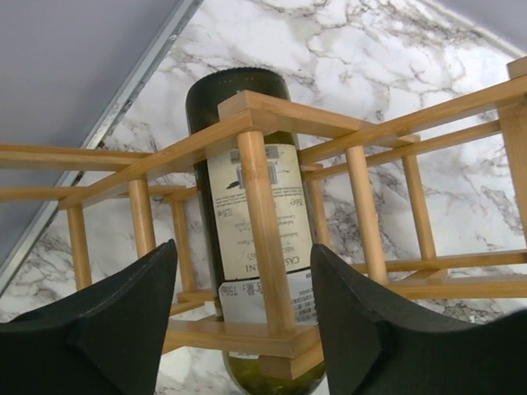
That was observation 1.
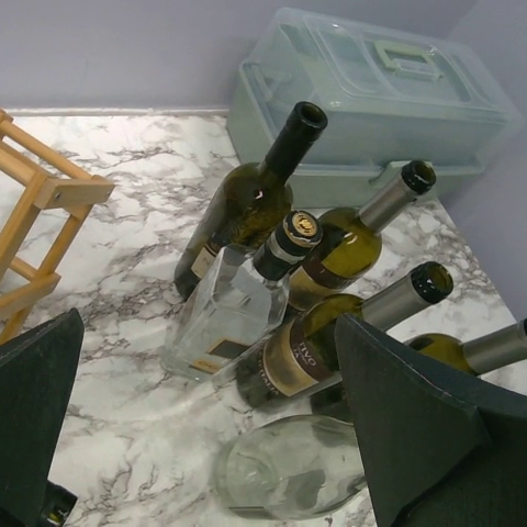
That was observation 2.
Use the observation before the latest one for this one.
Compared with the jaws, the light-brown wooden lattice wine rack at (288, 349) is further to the right in the image.
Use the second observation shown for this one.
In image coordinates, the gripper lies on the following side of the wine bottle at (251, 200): left.
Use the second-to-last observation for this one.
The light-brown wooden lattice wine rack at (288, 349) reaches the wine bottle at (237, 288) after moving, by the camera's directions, 2.6 centimeters left, 1.4 centimeters up and 5.7 centimeters forward.
